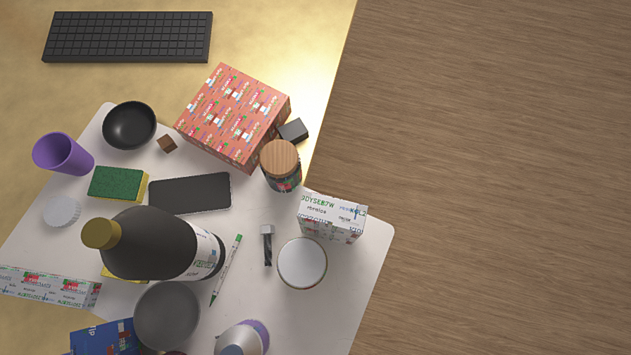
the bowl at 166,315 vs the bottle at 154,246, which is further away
The bowl.
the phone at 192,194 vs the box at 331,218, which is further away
The phone.
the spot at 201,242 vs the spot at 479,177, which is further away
The spot at 479,177.
